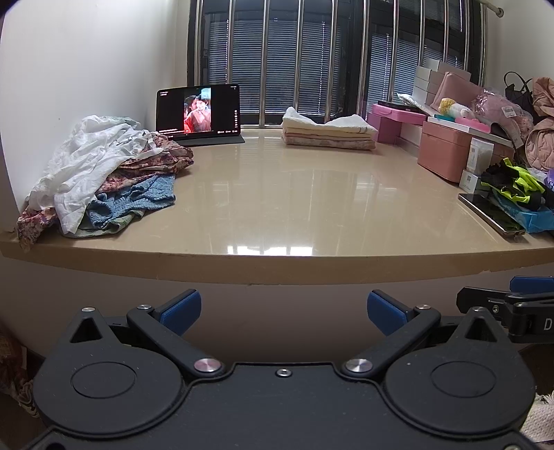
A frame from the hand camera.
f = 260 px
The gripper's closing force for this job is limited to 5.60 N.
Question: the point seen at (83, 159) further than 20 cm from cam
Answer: Yes.

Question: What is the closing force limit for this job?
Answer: 5.60 N

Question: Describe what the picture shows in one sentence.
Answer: A dark gripper with blue-padded fingers faces a glossy tan surface holding a pile of crumpled clothes, a lit screen, folded cloths, and a cluster of boxes and bags, with a barred window behind.

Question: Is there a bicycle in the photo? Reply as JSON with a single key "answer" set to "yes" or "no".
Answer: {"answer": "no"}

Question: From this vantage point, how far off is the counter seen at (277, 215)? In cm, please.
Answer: 34.6 cm.

